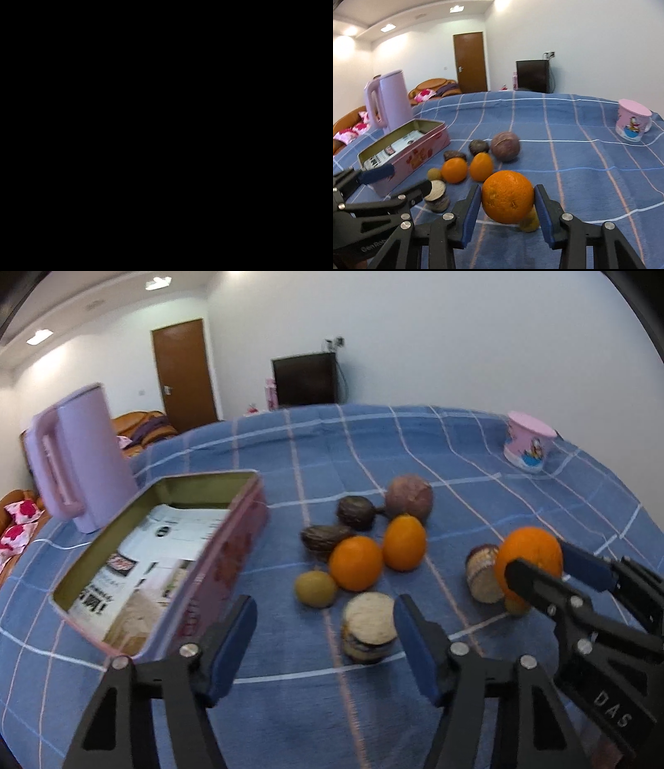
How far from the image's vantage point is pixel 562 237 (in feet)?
0.179

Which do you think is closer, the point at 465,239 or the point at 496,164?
the point at 465,239

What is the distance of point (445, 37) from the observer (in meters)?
3.415

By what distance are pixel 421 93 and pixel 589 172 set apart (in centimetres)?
371.8

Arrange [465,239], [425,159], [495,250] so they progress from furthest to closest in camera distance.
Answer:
[425,159] > [495,250] > [465,239]

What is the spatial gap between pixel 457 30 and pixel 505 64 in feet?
7.163

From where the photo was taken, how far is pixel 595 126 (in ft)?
1.111

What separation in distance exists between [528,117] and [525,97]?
0.071m

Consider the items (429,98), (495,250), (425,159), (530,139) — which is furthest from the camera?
(429,98)

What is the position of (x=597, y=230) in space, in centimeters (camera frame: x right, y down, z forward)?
(5.4, 5.1, 5.4)

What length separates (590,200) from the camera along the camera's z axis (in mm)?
145

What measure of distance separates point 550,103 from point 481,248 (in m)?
0.385

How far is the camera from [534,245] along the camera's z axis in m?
0.111

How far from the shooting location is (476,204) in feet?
0.306

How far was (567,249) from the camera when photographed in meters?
0.044

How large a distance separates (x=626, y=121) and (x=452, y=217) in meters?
0.391

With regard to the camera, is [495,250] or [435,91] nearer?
[495,250]

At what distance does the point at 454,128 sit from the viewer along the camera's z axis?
394 millimetres

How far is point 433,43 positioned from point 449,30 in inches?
23.06

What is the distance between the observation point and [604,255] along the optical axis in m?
0.036

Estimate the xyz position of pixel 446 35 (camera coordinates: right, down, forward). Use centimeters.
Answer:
(-152.3, -290.2, 339.9)

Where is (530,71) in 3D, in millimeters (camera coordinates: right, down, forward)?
(403, -816, 1761)

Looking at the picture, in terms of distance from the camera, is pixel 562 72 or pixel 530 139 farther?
pixel 562 72
